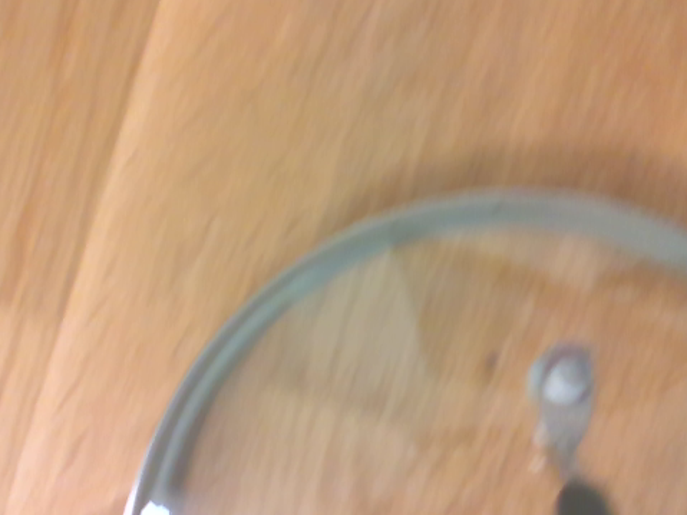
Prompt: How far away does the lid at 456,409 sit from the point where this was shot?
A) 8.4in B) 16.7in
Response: A) 8.4in

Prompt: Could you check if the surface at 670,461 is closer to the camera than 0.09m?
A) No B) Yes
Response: A) No

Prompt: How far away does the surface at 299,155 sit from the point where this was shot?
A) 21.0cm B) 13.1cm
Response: A) 21.0cm

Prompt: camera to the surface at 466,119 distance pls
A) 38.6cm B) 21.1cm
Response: B) 21.1cm

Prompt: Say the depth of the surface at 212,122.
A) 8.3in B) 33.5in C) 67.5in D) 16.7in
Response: A) 8.3in

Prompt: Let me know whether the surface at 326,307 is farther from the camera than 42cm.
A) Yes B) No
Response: B) No

